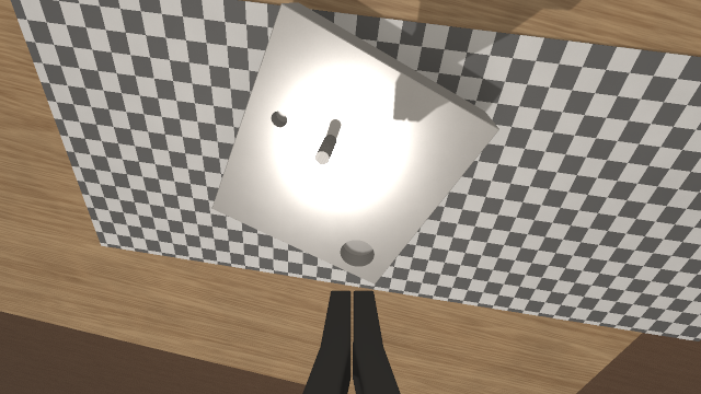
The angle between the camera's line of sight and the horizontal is 59°.
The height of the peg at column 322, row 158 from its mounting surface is 0.029 m.
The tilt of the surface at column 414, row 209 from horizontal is 0°.
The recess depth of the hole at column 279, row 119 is 0.011 m.
